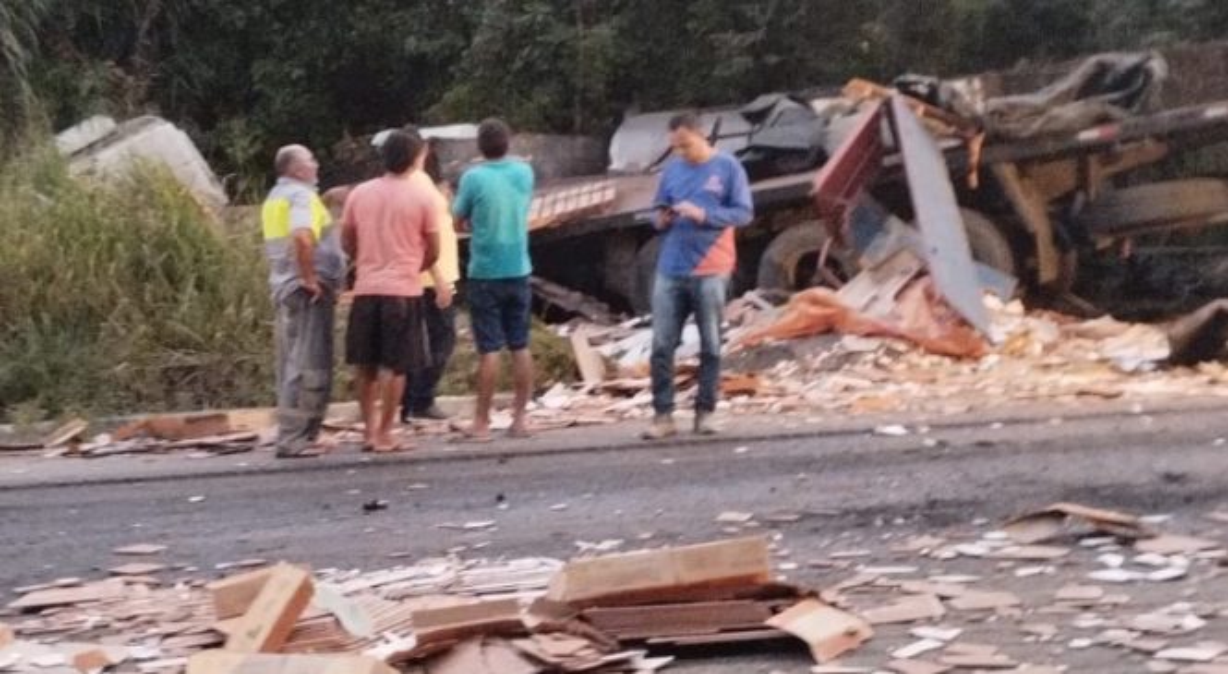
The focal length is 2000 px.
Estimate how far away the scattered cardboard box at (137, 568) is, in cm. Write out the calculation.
Endpoints: (108, 570), (167, 566)
Physical size ≈ 23.5 cm
Size in the image = sqrt((167 - 108)^2 + (570 - 566)^2) = 59 px
Distance from the camera = focal length * physical size / size in the image = 2000 * 23.5 / 59 = 796.6 cm
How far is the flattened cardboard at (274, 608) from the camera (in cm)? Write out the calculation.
Endpoints: (301, 567), (246, 653)
Physical size ≈ 30.5 cm
Size in the image = sqrt((301 - 246)^2 + (653 - 567)^2) = 102 px
Distance from the camera = focal length * physical size / size in the image = 2000 * 30.5 / 102 = 598.0 cm
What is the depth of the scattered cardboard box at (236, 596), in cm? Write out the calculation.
Endpoints: (208, 590), (272, 570)
Physical size ≈ 21.2 cm
Size in the image = sqrt((272 - 208)^2 + (590 - 570)^2) = 67 px
Distance from the camera = focal length * physical size / size in the image = 2000 * 21.2 / 67 = 632.8 cm
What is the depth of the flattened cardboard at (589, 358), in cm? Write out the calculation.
Endpoints: (573, 331), (591, 385)
Physical size ≈ 41.9 cm
Size in the image = sqrt((591 - 573)^2 + (385 - 331)^2) = 57 px
Distance from the camera = focal length * physical size / size in the image = 2000 * 41.9 / 57 = 1470.2 cm
